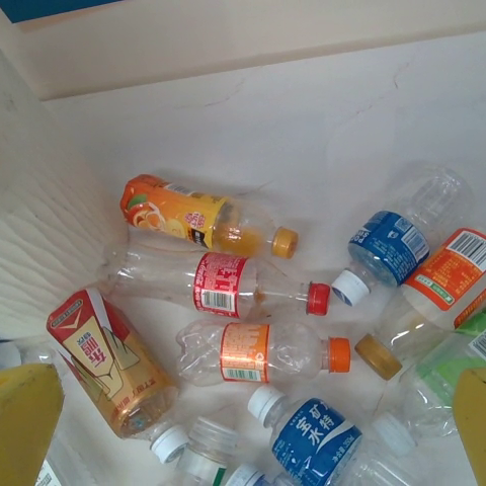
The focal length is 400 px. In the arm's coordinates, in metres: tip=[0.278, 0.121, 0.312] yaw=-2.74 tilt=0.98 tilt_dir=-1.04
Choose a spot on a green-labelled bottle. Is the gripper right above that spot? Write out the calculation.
Green-labelled bottle: at (476, 354)
Where the gripper would land: (316, 437)
Offset right in the image: about 0.127 m
Offset up in the image: about 0.057 m
Image right, in the arm's axes = (cos(yaw), sin(yaw)) = (cos(-2.74), sin(-2.74)) = (-0.920, -0.391)
Image up, in the arm's axes = (-sin(yaw), cos(yaw)) = (0.391, -0.920)
Move = offset right * image right + offset up * image up = 0.127 * (-0.920, -0.391) + 0.057 * (0.391, -0.920) = (-0.095, -0.102) m
Target = tip + move = (0.278, 0.121) + (-0.095, -0.102) = (0.183, 0.019) m
Length of the move = sqrt((-0.095)^2 + (-0.102)^2) = 0.139 m
Lined up (within 0.02 m)? 0.139 >= 0.02, so no
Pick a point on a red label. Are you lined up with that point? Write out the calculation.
Red label: at (224, 287)
Where the gripper would land: (316, 437)
Offset right in the image: about -0.077 m
Offset up in the image: about 0.129 m
Image right, in the arm's axes = (cos(yaw), sin(yaw)) = (cos(-2.74), sin(-2.74)) = (-0.920, -0.391)
Image up, in the arm's axes = (-sin(yaw), cos(yaw)) = (0.391, -0.920)
Move = offset right * image right + offset up * image up = -0.077 * (-0.920, -0.391) + 0.129 * (0.391, -0.920) = (0.121, -0.089) m
Target = tip + move = (0.278, 0.121) + (0.121, -0.089) = (0.399, 0.032) m
Length of the move = sqrt(0.121^2 + (-0.089)^2) = 0.150 m
Lined up (within 0.02 m)? 0.150 >= 0.02, so no
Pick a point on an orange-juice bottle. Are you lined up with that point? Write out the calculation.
Orange-juice bottle: at (197, 217)
Where the gripper would land: (316, 437)
Offset right in the image: about -0.108 m
Offset up in the image: about 0.210 m
Image right, in the arm's axes = (cos(yaw), sin(yaw)) = (cos(-2.74), sin(-2.74)) = (-0.920, -0.391)
Image up, in the arm's axes = (-sin(yaw), cos(yaw)) = (0.391, -0.920)
Move = offset right * image right + offset up * image up = -0.108 * (-0.920, -0.391) + 0.210 * (0.391, -0.920) = (0.181, -0.151) m
Target = tip + move = (0.278, 0.121) + (0.181, -0.151) = (0.459, -0.030) m
Length of the move = sqrt(0.181^2 + (-0.151)^2) = 0.236 m
Lined up (within 0.02 m)? 0.236 >= 0.02, so no
